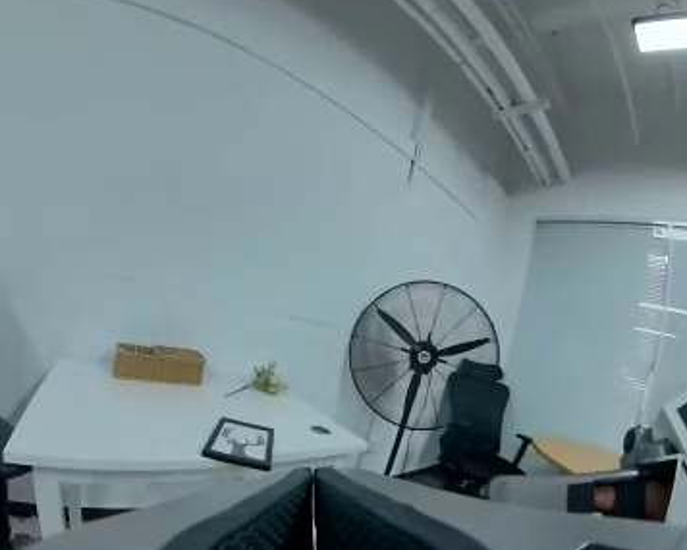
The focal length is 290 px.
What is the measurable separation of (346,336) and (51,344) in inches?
50.66

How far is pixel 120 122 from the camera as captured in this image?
82.4cm

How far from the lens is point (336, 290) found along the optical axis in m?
1.431

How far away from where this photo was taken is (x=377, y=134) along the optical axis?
157.2 cm

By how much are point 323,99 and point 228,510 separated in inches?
62.49

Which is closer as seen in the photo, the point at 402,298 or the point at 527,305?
the point at 402,298

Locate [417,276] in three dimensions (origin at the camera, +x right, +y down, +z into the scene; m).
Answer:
(0.463, 0.006, 1.817)

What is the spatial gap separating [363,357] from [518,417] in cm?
153.1

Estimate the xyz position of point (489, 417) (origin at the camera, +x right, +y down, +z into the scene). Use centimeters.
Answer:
(114.4, 104.6, 195.7)

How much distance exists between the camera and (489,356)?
1.369 meters

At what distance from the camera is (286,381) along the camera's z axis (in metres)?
1.266

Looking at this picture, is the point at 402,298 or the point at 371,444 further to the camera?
the point at 371,444

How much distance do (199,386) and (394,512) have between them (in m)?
1.015

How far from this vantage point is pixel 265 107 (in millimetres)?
1168

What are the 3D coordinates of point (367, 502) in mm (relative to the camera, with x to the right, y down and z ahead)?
(9, 65, 68)

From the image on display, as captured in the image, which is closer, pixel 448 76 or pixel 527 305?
pixel 448 76

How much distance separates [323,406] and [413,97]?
193.7cm

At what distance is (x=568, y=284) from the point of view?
2.060m

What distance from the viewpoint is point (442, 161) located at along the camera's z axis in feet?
6.444

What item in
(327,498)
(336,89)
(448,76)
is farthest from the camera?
(448,76)

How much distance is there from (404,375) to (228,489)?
60.16 inches

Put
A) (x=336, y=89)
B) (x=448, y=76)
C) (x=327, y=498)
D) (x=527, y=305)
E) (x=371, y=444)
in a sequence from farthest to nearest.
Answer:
1. (x=527, y=305)
2. (x=448, y=76)
3. (x=371, y=444)
4. (x=336, y=89)
5. (x=327, y=498)

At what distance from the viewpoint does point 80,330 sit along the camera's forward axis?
748 millimetres
